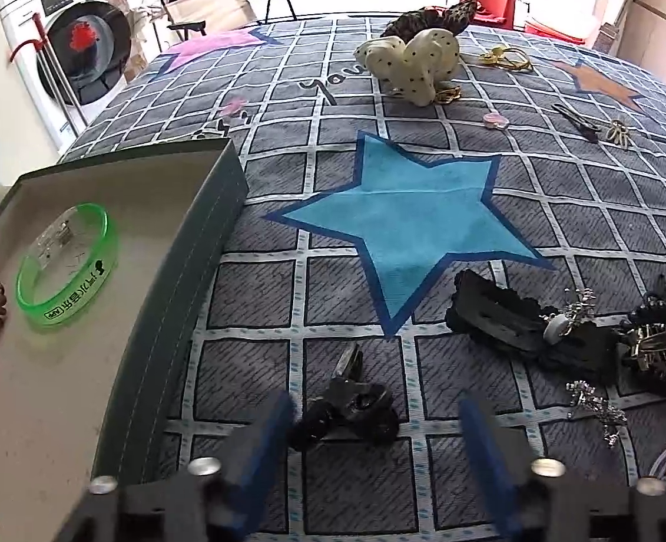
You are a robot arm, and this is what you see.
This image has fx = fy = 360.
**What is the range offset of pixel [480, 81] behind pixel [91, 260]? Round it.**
11 cm

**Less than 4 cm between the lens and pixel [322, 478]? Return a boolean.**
False

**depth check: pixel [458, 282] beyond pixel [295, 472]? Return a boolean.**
True

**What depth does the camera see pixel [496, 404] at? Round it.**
12 cm

